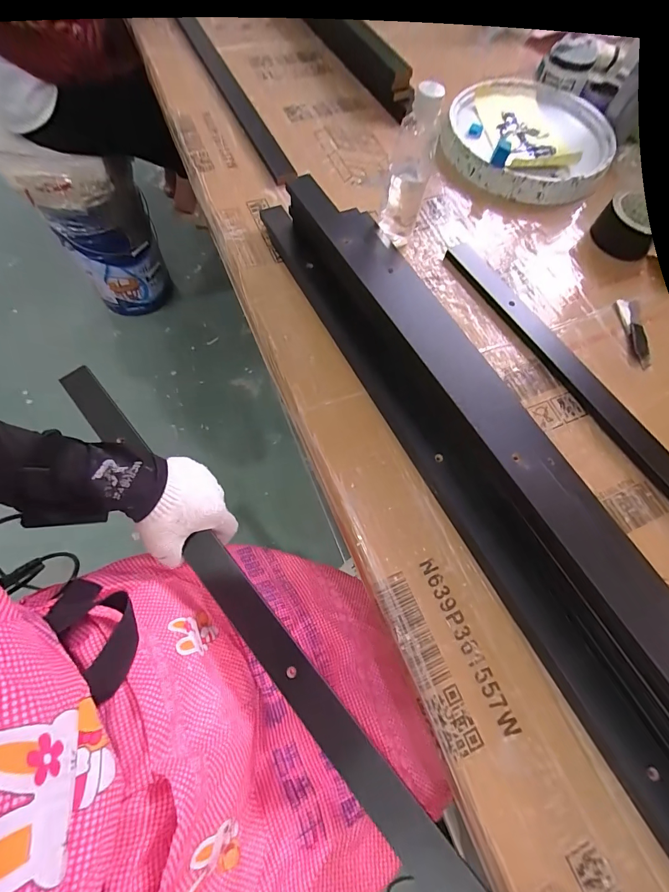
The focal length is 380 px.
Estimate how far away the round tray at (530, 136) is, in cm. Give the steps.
Edge pixels: (439, 141), (616, 141)
Real size ≈ 31.0 cm
Size in pixels = 616 - 439 = 177 px
Distance from the camera = focal length × real size / size in pixels = 380 × 31.0 / 177 = 66.6 cm
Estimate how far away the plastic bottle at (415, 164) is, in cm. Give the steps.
Edge pixels: (428, 80), (394, 247)
Real size ≈ 21.5 cm
Size in pixels = √((428 - 394)² + (247 - 80)²) = 170 px
Distance from the camera = focal length × real size / size in pixels = 380 × 21.5 / 170 = 48.1 cm
